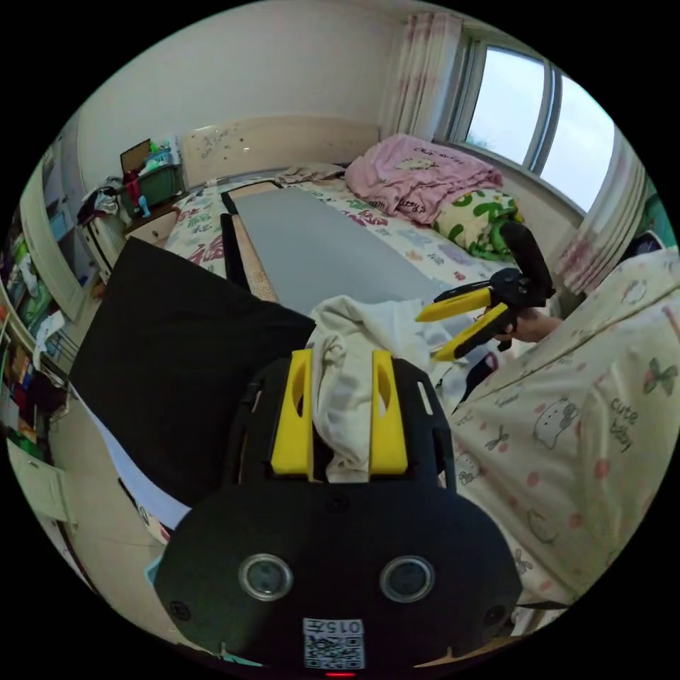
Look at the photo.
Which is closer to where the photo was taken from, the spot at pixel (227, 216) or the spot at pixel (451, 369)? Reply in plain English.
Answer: Going with the spot at pixel (451, 369).
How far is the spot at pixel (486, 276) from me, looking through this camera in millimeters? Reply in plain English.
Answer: I'd estimate 790 mm.
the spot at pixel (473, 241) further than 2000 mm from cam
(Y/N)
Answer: N
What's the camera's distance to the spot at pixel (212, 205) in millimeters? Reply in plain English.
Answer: Roughly 1031 mm.
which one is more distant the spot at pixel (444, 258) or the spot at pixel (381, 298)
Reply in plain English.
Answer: Farther: the spot at pixel (444, 258)
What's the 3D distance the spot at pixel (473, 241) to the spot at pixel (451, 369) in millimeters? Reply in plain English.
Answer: It comes to 873 mm.
